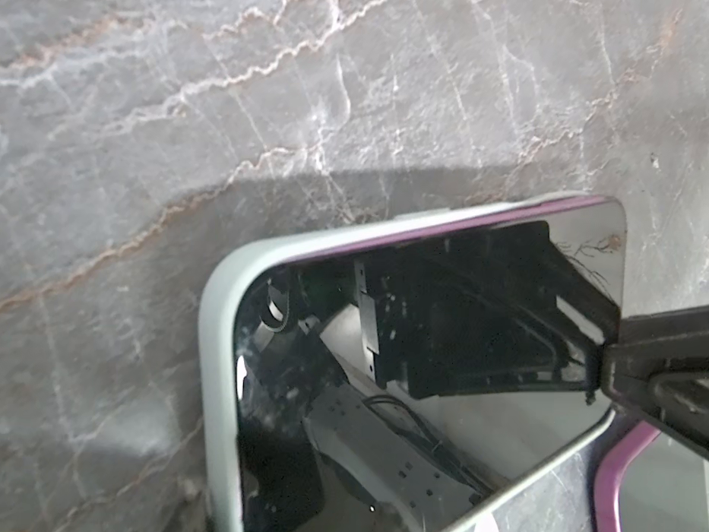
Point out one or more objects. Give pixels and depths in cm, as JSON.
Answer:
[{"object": "pale case", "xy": [217, 384], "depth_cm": 9.2}]

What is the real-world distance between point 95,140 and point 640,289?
0.216 meters

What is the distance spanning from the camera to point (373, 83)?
0.128 meters

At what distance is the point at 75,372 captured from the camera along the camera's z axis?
3.25 inches

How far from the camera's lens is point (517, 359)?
0.152 metres

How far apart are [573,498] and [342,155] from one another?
0.143 metres

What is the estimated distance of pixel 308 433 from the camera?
0.337 ft

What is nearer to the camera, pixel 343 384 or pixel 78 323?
pixel 78 323

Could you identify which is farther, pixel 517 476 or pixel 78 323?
pixel 517 476

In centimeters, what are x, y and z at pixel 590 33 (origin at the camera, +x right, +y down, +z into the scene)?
(8.6, -8.1, 20.0)

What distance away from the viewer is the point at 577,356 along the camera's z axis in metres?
0.173

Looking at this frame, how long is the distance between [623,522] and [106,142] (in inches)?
8.51

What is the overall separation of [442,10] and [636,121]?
0.120 m

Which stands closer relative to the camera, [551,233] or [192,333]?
[192,333]

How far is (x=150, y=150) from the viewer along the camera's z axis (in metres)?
0.090

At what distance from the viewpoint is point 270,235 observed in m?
0.109

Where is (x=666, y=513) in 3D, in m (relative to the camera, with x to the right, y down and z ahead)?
(0.121, 0.091, 0.230)

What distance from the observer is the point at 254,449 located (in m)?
0.094
